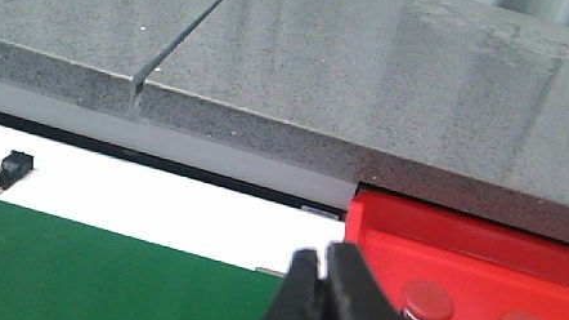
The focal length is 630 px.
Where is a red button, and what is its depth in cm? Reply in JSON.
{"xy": [429, 303], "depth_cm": 43.5}
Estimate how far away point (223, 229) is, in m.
0.575
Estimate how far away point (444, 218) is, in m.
0.594
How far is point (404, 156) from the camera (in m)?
0.570
